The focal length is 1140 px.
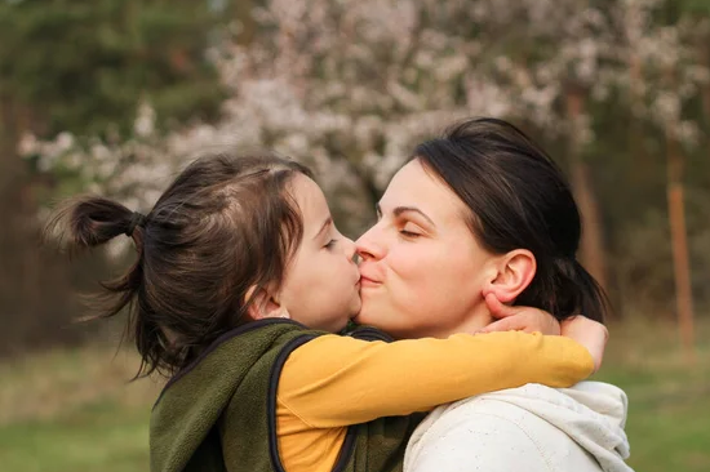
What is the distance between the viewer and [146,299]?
203 centimetres

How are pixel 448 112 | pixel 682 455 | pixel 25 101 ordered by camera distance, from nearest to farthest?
pixel 682 455
pixel 448 112
pixel 25 101

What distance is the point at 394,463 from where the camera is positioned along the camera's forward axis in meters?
1.88

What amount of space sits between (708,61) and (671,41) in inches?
156

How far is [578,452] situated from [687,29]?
14.0 m

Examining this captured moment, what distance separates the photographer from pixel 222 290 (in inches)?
77.1

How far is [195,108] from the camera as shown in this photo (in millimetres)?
17586

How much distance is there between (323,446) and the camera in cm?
184

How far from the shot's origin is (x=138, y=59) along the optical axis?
721 inches

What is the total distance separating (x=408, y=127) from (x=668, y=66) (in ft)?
14.4

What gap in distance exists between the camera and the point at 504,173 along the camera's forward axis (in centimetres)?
203

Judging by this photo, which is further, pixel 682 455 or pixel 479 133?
pixel 682 455

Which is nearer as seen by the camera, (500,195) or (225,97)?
(500,195)

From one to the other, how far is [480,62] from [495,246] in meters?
11.3

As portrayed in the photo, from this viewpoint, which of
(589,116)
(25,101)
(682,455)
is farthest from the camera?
(25,101)

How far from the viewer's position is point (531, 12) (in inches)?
535

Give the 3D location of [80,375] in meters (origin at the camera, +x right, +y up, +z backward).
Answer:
(-3.49, -1.78, -14.55)

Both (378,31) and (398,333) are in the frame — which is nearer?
(398,333)

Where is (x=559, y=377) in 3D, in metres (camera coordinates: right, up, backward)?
(0.34, -0.24, -1.91)

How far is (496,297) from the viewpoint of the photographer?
6.73ft

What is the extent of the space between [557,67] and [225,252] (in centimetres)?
1223

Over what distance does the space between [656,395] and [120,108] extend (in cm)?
1026

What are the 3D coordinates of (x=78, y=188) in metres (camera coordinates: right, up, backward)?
(-3.34, 0.57, -13.84)
